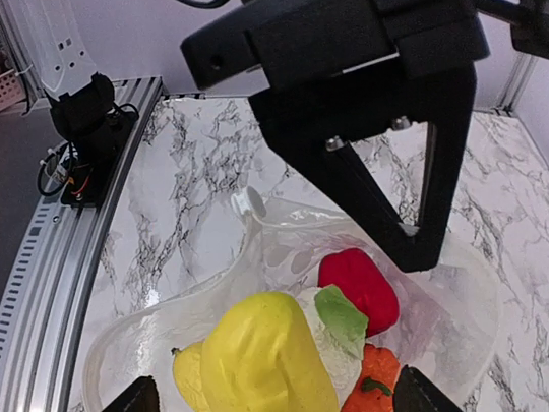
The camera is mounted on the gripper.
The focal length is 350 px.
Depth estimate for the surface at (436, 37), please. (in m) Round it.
About 0.06 m from the camera.

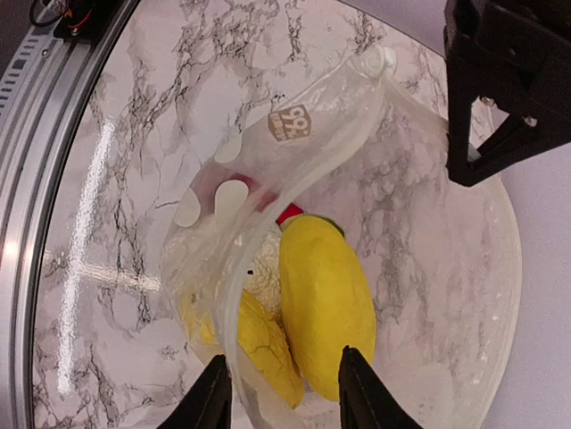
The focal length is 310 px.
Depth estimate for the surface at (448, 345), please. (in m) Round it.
About 0.39 m from the camera.

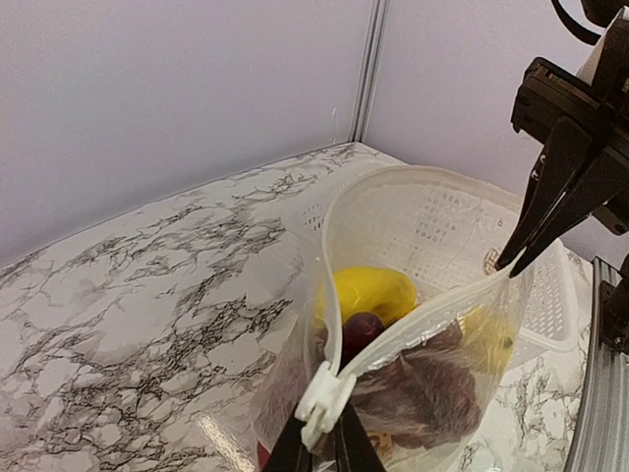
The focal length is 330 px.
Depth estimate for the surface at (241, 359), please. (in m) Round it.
About 0.32 m from the camera.

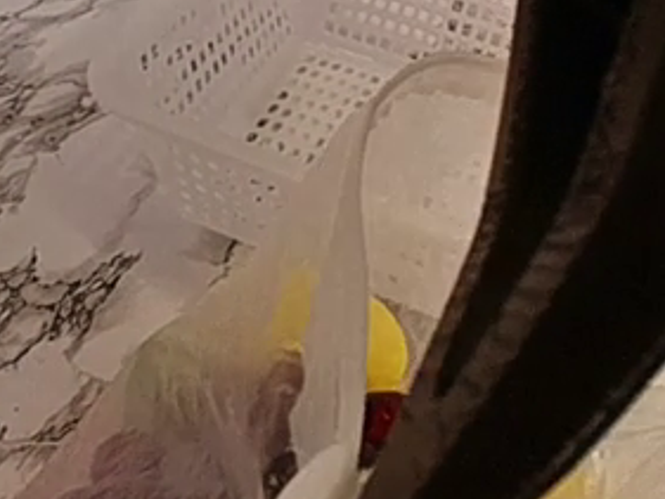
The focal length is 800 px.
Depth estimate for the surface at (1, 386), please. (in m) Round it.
About 0.36 m from the camera.

